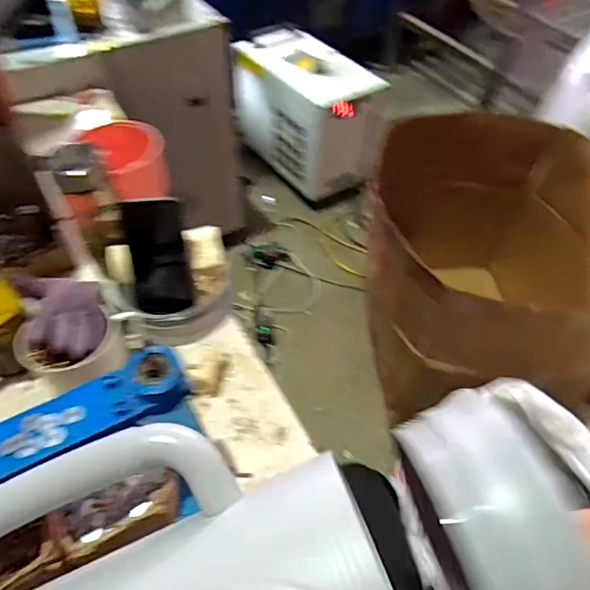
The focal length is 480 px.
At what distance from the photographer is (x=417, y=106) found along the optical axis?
239.2cm

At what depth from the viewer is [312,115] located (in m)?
1.60

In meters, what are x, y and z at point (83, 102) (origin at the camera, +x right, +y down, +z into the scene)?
(-0.453, -0.413, 1.034)

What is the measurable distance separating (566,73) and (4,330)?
1.90 metres

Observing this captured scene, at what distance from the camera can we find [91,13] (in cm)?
107.2

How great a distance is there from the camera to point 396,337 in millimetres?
1104

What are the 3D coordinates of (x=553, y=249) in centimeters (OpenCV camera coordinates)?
(72.8, -12.8, 135.9)

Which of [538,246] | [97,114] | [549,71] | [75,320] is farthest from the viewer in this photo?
[549,71]

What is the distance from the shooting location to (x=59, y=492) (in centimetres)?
28.6

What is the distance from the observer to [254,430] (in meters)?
0.58

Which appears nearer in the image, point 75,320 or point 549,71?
point 75,320

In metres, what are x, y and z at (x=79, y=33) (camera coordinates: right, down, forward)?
(-0.478, -0.581, 1.074)

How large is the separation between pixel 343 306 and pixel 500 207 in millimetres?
564

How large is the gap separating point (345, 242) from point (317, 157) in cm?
32.0

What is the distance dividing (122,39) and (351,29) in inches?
58.26

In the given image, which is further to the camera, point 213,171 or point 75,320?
point 213,171

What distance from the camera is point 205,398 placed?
0.60 m

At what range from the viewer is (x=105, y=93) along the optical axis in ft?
3.45

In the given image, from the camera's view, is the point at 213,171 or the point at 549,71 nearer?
the point at 213,171

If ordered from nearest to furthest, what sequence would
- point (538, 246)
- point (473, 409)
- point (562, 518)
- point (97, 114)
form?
point (562, 518), point (473, 409), point (97, 114), point (538, 246)

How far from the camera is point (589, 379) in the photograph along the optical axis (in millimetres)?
1027

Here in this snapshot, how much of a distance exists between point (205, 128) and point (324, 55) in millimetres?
600

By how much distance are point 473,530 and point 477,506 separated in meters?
0.01
